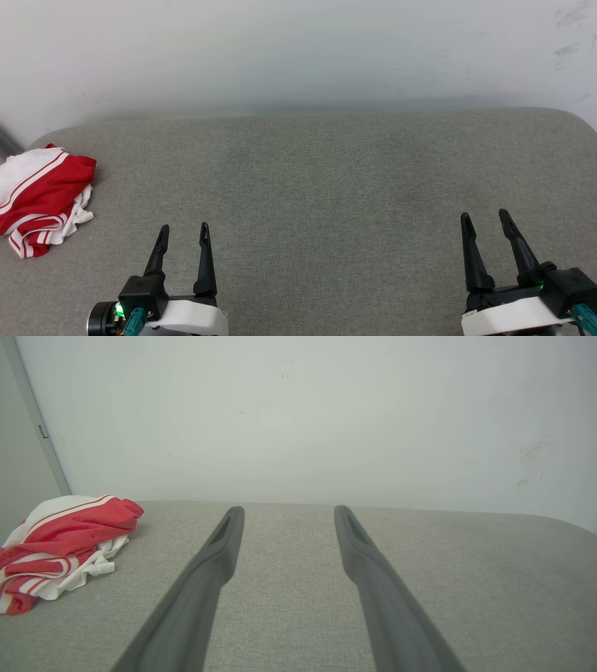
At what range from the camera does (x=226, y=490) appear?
0.68 meters

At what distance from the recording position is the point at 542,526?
469mm

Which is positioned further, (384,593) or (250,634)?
(250,634)

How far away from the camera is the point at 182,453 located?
0.63m

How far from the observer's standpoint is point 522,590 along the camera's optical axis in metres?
0.28

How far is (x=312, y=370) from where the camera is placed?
54.5 centimetres

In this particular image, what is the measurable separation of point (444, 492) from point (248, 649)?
71.5 centimetres

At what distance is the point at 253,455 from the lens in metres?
0.63

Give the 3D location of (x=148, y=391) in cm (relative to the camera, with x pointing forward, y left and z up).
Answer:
(56.0, 37.0, 26.5)

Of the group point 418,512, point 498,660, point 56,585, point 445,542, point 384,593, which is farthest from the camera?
point 418,512

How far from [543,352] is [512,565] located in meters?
0.59

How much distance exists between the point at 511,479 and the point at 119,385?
113.8 cm

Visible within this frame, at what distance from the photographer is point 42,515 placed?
30.4 cm

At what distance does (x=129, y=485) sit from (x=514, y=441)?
3.721ft

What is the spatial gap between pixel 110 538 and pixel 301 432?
46.6 cm

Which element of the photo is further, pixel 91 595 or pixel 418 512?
pixel 418 512

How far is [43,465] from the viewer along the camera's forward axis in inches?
23.20

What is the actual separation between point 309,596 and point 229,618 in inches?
3.48

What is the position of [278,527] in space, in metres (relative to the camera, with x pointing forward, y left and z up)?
(0.391, 0.031, -0.050)

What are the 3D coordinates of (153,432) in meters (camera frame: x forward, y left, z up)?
(0.604, 0.383, 0.175)

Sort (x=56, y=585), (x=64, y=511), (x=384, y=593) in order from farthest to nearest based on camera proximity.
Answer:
1. (x=64, y=511)
2. (x=56, y=585)
3. (x=384, y=593)

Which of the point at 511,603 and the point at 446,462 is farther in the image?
the point at 446,462

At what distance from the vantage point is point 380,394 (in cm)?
57.0
